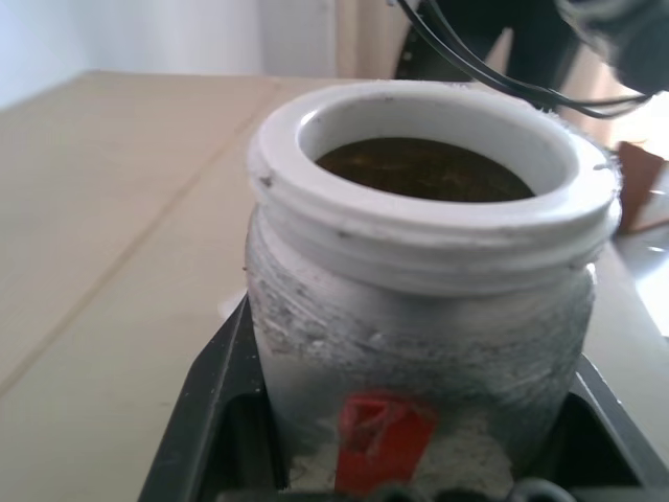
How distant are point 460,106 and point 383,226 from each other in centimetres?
2.6

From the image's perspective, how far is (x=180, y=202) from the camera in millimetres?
399

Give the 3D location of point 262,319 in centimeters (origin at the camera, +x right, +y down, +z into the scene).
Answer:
(-1.0, 0.9, 5.8)

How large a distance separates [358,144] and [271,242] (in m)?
0.022

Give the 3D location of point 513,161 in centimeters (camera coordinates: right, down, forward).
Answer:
(2.7, -1.4, 6.2)

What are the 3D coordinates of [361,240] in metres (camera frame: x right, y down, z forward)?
(0.003, -0.001, 0.050)

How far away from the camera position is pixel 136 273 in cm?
31.9

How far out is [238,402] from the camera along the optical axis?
60mm

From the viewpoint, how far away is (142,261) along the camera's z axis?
33.0cm

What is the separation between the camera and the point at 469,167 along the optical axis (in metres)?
0.067

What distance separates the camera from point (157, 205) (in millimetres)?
395

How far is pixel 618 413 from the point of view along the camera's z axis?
6.1cm

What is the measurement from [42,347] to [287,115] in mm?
289

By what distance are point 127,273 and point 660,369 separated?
37.1 cm

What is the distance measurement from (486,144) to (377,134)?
1.7cm

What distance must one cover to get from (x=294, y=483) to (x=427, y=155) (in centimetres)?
5.7

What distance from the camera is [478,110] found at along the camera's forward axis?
0.200 ft

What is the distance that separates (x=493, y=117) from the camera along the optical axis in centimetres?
6.1
